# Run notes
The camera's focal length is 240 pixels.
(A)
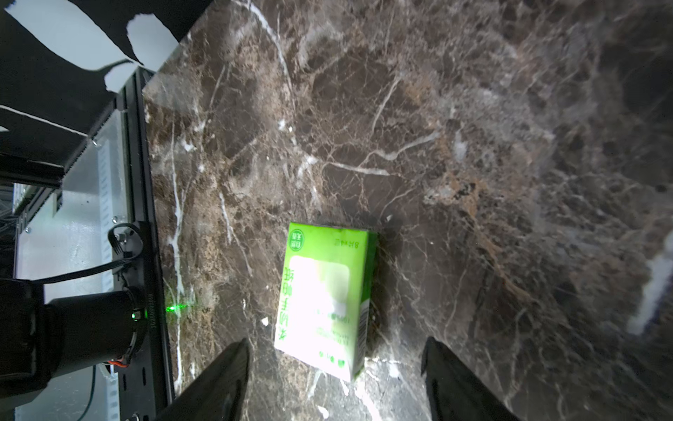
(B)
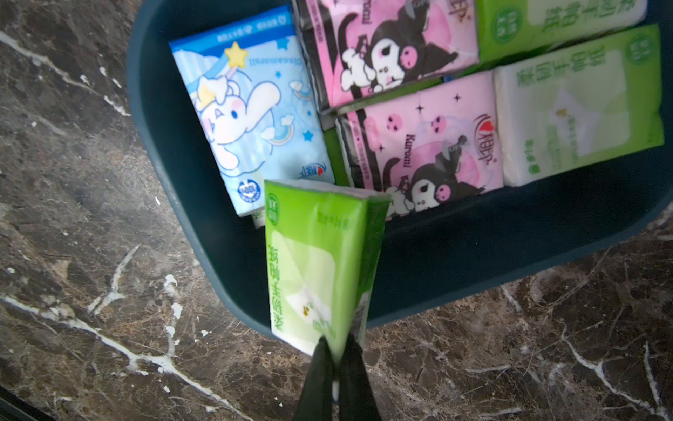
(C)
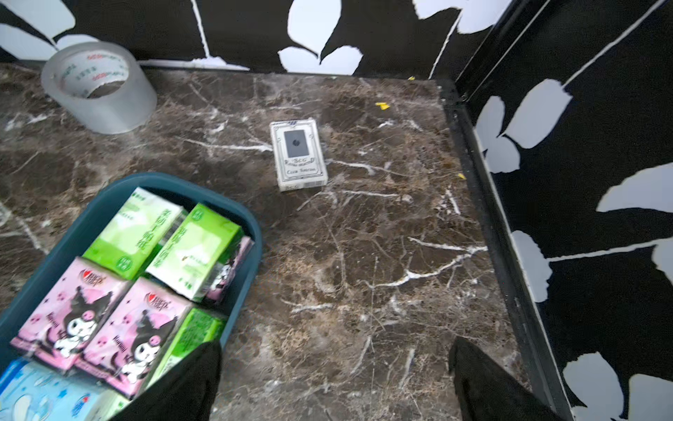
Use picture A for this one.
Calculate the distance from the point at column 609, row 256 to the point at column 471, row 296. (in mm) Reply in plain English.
The real-world distance between the point at column 609, row 256 and the point at column 471, row 296 is approximately 55 millimeters.
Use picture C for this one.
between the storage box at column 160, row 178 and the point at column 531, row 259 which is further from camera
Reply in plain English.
Between the storage box at column 160, row 178 and the point at column 531, row 259, the more distant from the lens is the point at column 531, row 259.
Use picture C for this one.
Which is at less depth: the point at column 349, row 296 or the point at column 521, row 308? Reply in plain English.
Comparing the point at column 349, row 296 with the point at column 521, row 308, the nearer to the camera is the point at column 349, row 296.
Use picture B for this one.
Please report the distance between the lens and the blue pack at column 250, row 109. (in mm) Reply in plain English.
The depth of the blue pack at column 250, row 109 is 106 millimeters.
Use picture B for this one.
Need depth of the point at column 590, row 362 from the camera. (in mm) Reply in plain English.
The point at column 590, row 362 has a depth from the camera of 225 millimeters.
